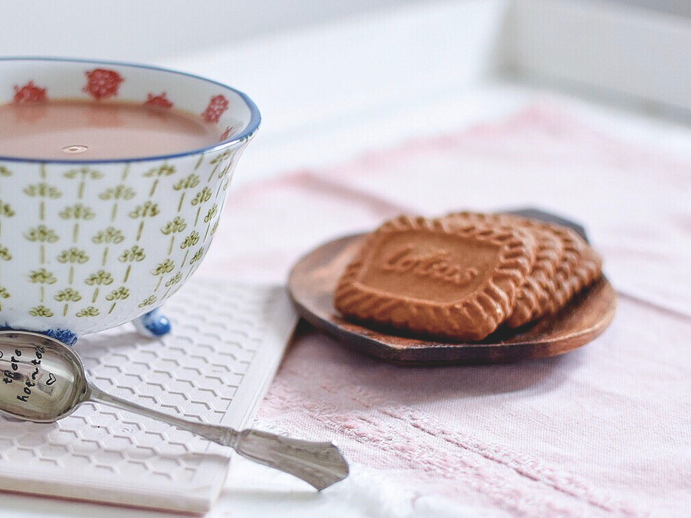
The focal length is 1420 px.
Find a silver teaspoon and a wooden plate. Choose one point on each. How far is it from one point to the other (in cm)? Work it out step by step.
Silver teaspoon: pixel (67, 386), depth ≈ 41.8 cm
Wooden plate: pixel (427, 350), depth ≈ 44.8 cm
Offset in the image plane ≈ 11.1 cm
Depth offset = 44.8 - 41.8 = 3.0 cm
Total distance = sqrt(offset in the image plane^2 + depth offset^2) = sqrt(11.1^2 + 3.0^2) = 11.5 cm
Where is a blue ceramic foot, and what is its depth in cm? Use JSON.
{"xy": [48, 333], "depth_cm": 42.4}
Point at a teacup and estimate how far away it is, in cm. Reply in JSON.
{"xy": [29, 205], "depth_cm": 39.2}
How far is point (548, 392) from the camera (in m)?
0.45
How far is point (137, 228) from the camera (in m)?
0.41
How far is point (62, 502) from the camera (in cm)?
39.2
